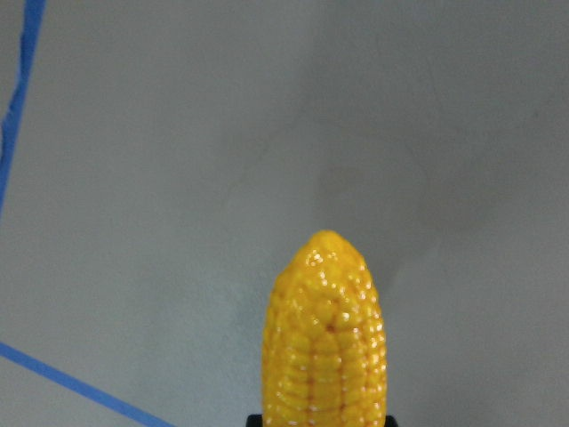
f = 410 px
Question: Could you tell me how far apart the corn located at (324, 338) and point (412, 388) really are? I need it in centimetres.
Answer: about 12.3 cm

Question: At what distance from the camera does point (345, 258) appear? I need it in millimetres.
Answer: about 152 mm

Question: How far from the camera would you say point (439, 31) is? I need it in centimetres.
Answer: about 17.9 cm

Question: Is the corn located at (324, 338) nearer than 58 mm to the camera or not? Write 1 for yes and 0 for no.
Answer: 0

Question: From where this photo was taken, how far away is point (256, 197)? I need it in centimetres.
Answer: about 21.2 cm

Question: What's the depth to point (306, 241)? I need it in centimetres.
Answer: about 21.5 cm

